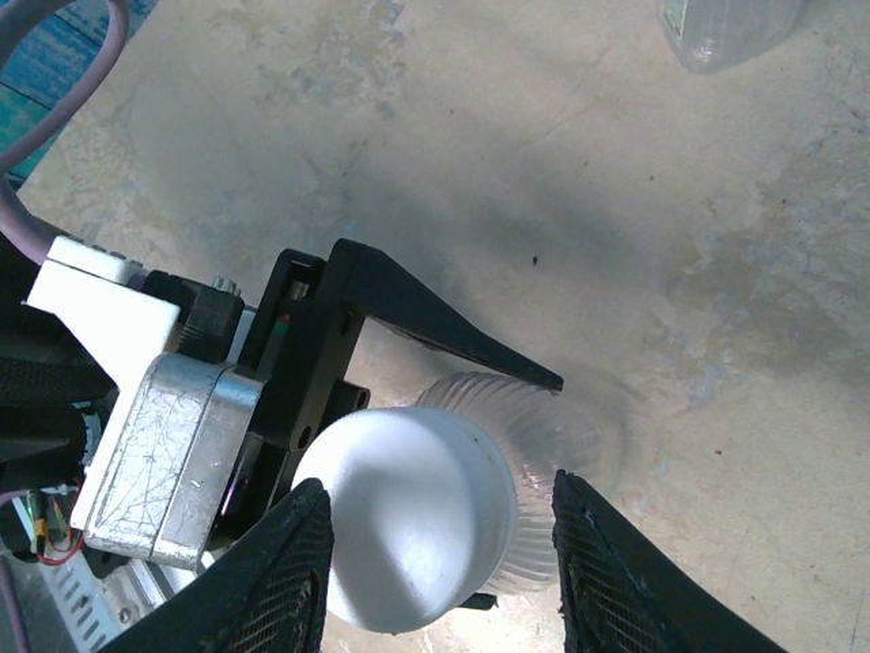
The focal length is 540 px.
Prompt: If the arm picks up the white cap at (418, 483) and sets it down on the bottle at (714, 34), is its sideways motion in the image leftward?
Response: no

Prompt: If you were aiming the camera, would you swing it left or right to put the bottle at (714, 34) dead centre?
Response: right

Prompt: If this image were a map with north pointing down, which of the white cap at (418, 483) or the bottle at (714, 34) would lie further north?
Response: the white cap

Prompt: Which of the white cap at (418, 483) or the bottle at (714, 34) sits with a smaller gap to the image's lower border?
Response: the white cap

